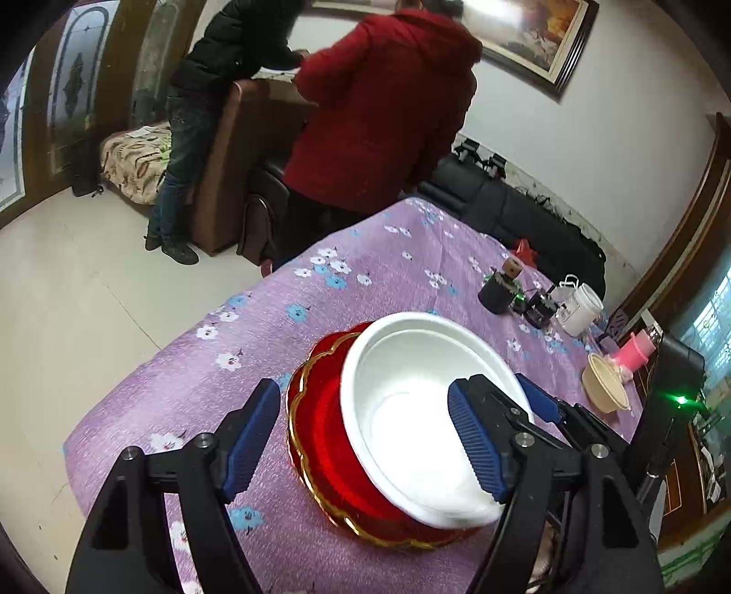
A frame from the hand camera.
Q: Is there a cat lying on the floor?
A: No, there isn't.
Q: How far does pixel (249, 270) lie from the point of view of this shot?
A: Depth: 138.7 centimetres.
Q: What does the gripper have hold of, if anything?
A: A white bowl
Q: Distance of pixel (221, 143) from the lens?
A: The camera is 91.3 centimetres from pixel (221, 143).
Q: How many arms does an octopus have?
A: Eight arms
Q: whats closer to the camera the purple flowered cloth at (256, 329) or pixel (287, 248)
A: Going with the purple flowered cloth at (256, 329).
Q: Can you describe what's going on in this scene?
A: A black gripper with blue pads reaches over a table covered in a floral cloth, where a white bowl is tilted up beside a red, gold-edged dish. Behind the table, two people stand near a brown piece of furniture in a room with a pale floor. A framed picture hangs on the white wall, and a black sofa sits below it.
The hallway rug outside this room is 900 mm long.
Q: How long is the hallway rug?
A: The hallway rug is 900 mm long.
